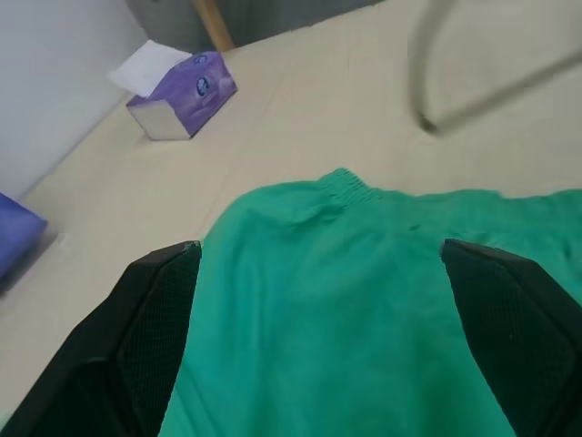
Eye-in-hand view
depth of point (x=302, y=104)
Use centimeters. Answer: About 41.7 cm from the camera.
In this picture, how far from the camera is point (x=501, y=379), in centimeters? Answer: Point (x=501, y=379) sits about 7.6 cm away.
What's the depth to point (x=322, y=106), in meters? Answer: 0.395 m, roughly.
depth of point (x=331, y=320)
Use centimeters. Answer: Around 19.6 cm.
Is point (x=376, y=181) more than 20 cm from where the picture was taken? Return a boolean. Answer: true
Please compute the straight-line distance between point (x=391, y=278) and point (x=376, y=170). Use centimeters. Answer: 11.8 cm or so.
